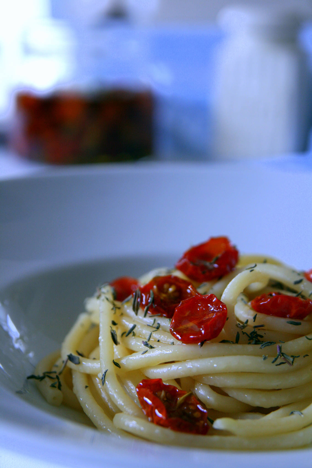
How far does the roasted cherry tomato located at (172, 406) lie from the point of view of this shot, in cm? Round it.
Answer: Close to 25 cm.
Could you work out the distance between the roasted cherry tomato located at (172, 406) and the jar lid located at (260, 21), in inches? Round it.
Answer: Straight line: 13 in.
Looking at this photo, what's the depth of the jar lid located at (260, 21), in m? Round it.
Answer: That's 0.50 m.
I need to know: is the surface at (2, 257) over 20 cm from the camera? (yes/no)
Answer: Yes
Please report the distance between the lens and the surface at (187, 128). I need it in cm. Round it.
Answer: Its depth is about 64 cm.
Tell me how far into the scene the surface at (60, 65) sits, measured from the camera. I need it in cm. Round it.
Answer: Depth: 50 cm.
